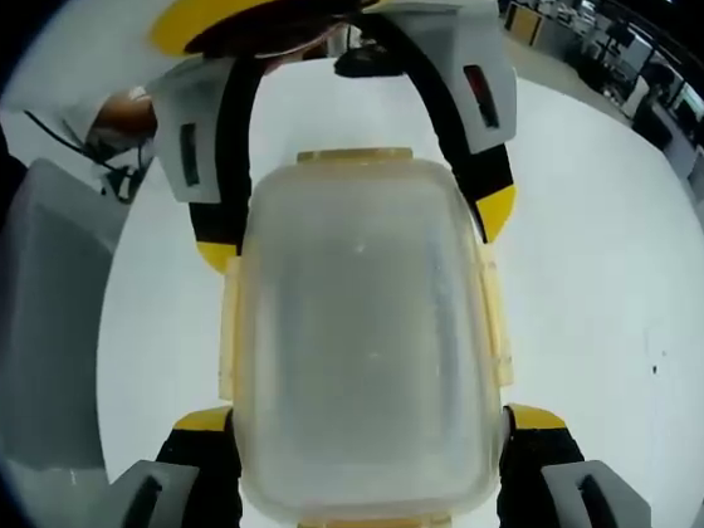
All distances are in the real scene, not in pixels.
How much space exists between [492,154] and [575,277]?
179 mm

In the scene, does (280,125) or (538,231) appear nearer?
(538,231)

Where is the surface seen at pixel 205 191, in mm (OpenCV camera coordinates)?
(-55, -28, 87)

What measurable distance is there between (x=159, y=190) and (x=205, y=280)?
15.3 cm

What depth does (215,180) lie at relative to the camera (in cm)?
8.3

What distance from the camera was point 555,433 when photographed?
0.060m

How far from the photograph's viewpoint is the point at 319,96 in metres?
0.281

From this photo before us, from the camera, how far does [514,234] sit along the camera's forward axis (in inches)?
7.51

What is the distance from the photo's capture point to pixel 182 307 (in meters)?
0.180

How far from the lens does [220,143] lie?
0.075 metres

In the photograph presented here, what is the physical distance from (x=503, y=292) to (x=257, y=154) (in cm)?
25.4

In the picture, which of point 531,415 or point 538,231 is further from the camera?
point 538,231

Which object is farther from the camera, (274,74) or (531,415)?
(274,74)

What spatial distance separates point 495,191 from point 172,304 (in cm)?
23.1

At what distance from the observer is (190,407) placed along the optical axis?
149 mm

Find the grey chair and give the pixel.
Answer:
(37, 313)

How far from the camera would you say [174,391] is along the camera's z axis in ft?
0.502

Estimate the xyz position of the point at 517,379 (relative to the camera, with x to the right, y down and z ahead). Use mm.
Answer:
(114, 78, 146)
